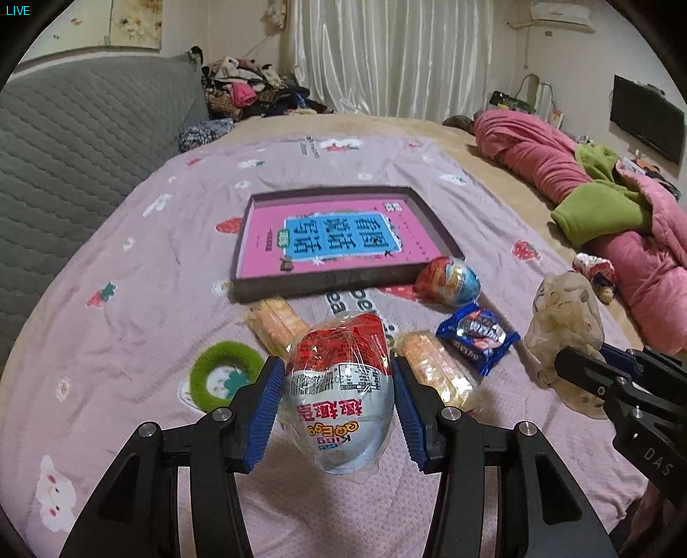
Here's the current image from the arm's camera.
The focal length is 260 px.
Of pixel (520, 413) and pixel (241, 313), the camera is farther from pixel (241, 313).
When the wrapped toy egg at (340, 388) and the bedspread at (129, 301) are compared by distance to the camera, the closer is the wrapped toy egg.
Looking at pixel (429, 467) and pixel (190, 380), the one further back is pixel (190, 380).
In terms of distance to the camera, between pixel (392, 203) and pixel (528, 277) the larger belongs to pixel (392, 203).
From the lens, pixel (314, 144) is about 0.758 m away.
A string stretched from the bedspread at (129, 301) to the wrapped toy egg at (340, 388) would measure 0.348 m.
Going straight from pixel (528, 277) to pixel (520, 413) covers 0.231 m.
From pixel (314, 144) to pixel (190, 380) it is 0.789 m.
